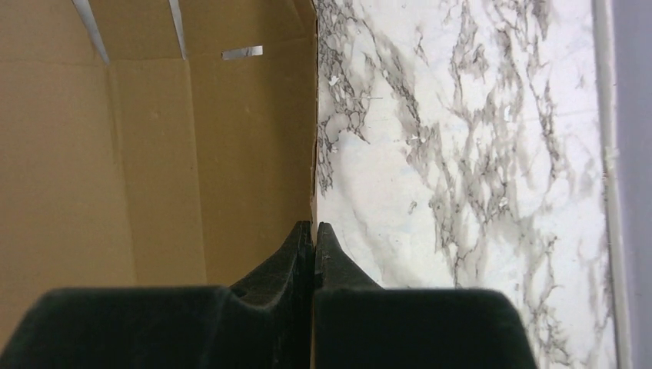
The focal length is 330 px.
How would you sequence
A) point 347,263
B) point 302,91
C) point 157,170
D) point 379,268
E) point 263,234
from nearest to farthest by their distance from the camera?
point 347,263, point 302,91, point 263,234, point 157,170, point 379,268

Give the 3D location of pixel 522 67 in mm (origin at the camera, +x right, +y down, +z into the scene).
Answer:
(191, -118, 326)

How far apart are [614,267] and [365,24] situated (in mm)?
394

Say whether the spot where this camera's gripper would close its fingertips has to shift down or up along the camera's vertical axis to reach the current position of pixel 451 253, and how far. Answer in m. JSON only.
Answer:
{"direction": "down", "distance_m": 0.043}

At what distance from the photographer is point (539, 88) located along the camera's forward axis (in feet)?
1.095

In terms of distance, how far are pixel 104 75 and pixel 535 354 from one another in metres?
0.458

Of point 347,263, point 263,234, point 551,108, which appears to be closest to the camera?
point 347,263

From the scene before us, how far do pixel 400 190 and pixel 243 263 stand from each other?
0.502ft

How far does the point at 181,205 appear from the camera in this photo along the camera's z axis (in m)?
0.205

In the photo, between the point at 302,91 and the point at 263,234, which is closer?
the point at 302,91

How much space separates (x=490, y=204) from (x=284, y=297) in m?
0.302

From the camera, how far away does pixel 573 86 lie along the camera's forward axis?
0.349 m

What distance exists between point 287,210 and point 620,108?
1.361ft

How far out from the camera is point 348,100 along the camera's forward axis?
271 mm

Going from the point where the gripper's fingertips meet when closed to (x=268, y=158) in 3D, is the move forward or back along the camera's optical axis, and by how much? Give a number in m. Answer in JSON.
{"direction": "forward", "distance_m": 0.024}

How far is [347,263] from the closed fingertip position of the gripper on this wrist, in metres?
0.056

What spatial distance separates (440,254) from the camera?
1.006ft

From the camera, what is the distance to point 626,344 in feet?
1.299

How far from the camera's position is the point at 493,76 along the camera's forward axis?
31.5 centimetres

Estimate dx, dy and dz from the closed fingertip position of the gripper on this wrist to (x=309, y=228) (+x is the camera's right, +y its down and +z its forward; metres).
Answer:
(-0.002, -0.002, -0.018)

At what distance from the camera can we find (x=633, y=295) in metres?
0.392

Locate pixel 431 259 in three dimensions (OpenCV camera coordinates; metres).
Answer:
(0.094, 0.066, 0.304)

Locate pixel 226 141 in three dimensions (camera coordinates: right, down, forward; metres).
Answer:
(-0.057, -0.025, 0.186)

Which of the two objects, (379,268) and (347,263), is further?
(379,268)

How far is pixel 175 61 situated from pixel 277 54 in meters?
0.078

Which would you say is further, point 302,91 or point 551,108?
point 551,108

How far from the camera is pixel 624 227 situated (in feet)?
1.261
